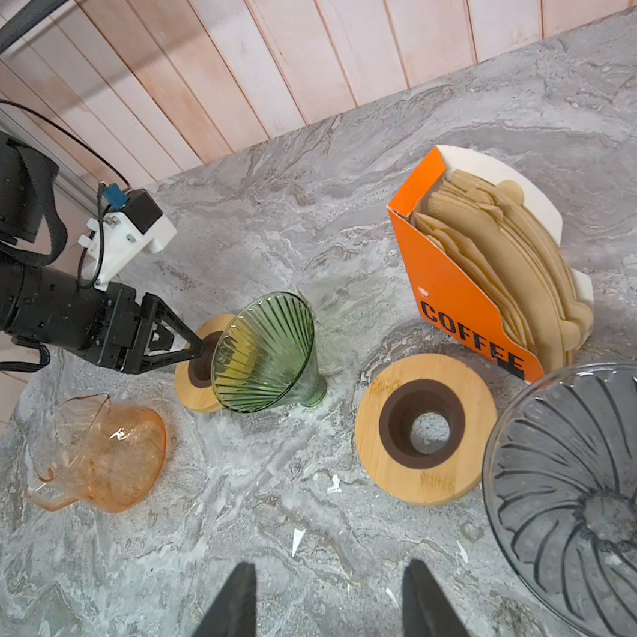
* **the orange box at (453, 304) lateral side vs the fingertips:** Right.
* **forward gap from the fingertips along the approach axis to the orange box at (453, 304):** 19.7 cm.
